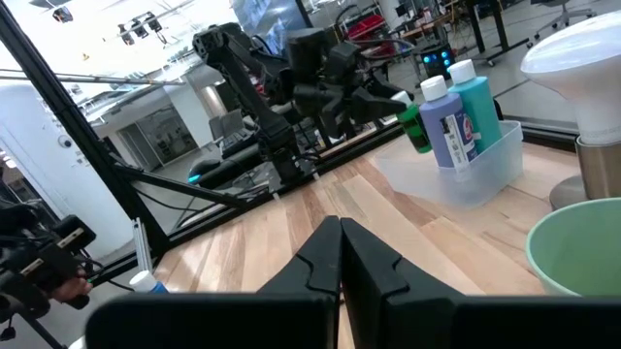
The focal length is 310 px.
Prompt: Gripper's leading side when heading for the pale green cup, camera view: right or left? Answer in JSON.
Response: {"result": "right"}

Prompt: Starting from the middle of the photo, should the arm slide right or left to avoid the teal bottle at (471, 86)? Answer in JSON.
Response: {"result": "left"}

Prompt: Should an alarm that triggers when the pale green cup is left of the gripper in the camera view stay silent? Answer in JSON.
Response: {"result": "yes"}

